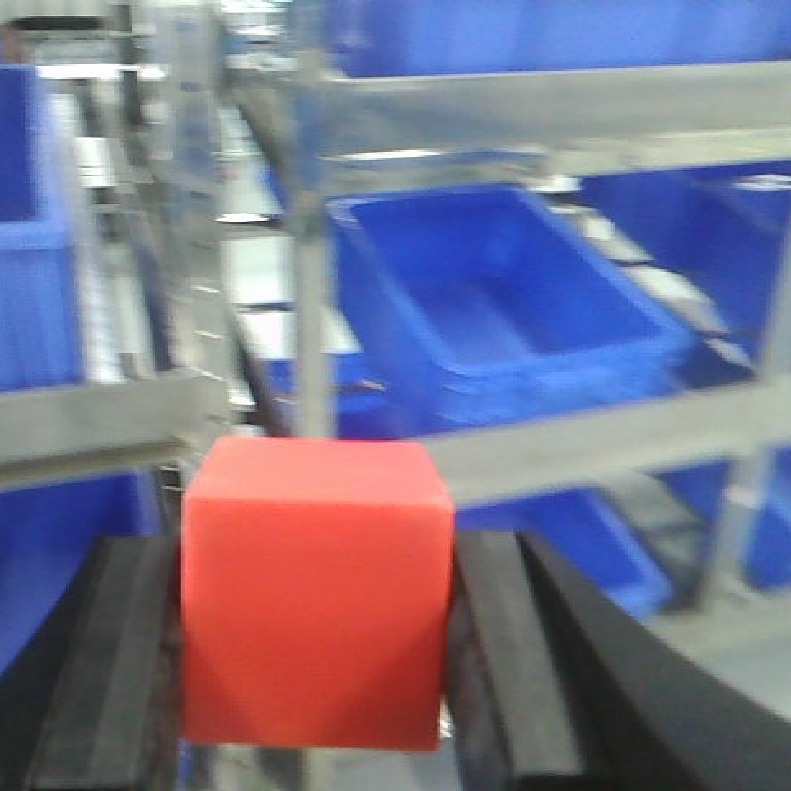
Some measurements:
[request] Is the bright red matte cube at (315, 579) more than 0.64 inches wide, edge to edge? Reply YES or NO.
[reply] YES.
